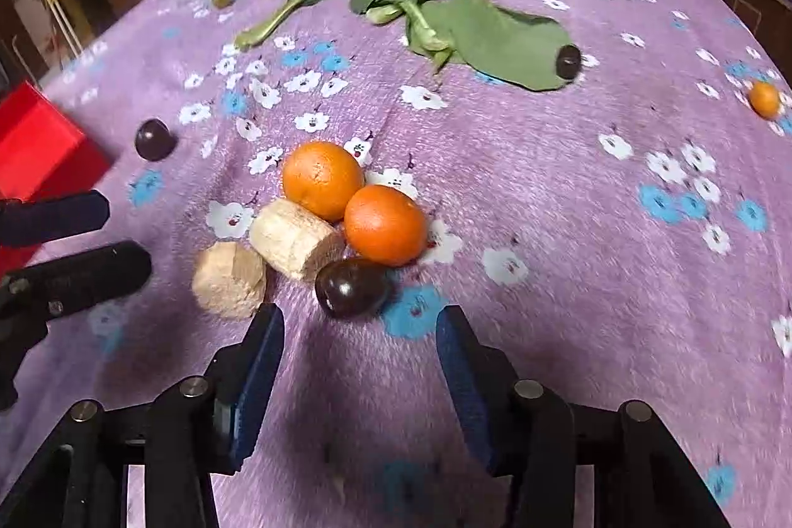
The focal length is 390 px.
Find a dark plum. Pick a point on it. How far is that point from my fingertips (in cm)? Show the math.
Where the fingertips would meet: pixel (360, 319), depth ≈ 12.9 cm
Dark plum: pixel (351, 286), depth ≈ 13.4 cm
Ahead = object depth - fingertip depth = 13.4 - 12.9 = 0.5 cm
Right of the fingertips ≈ -0.3 cm
Down from the fingertips ≈ -1.0 cm
Distance = √(ahead² + right² + down²) = √(0.5² + (-0.3)² + (-1.0)²) = 1.2 cm
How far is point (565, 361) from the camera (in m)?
0.12
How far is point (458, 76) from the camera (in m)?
0.23
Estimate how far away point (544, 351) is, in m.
0.13
